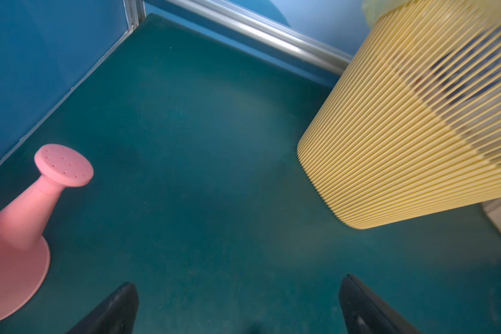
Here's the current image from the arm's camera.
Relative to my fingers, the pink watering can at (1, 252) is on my left.
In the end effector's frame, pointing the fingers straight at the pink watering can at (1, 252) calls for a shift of 19.8 centimetres to the left and 4.5 centimetres down.
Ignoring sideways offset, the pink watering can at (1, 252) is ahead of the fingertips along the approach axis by 6.6 centimetres.
